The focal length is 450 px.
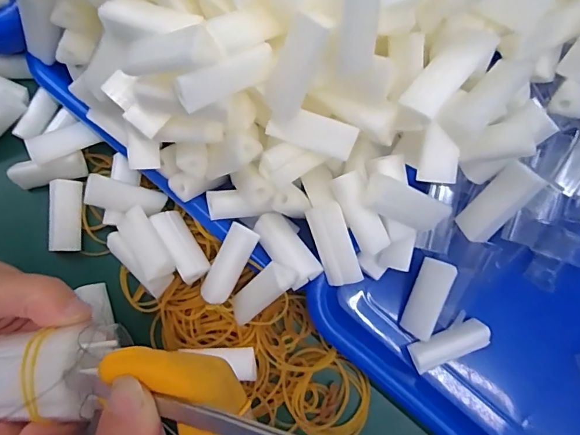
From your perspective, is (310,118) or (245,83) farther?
(310,118)

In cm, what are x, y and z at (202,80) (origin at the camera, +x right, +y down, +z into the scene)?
(-3.8, -6.0, 19.2)

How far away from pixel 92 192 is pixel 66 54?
8.0 centimetres

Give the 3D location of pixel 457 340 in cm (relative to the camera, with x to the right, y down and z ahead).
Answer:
(9.8, 7.2, 26.8)

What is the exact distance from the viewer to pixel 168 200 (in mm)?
274

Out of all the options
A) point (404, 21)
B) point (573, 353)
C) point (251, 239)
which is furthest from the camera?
point (573, 353)

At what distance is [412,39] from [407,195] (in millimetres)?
74

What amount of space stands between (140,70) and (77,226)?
133mm

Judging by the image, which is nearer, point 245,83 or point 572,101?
point 245,83

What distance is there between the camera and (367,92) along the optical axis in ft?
0.73

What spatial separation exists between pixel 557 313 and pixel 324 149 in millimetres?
187

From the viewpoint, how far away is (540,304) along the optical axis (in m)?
0.29

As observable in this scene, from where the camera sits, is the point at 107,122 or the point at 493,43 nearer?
the point at 493,43

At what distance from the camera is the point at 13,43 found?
0.888 feet

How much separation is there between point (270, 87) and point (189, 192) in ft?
0.26

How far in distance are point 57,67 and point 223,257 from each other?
0.16 m

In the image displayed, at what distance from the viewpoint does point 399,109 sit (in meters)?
0.22

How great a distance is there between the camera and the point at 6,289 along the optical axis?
190 millimetres

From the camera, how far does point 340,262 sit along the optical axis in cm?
24.8

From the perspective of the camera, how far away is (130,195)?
0.26m

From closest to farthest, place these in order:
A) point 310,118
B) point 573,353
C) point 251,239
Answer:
point 310,118 → point 251,239 → point 573,353

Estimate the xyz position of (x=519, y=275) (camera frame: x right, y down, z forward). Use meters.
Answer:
(0.142, 0.036, 0.287)

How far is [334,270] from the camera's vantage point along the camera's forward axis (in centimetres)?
24.9
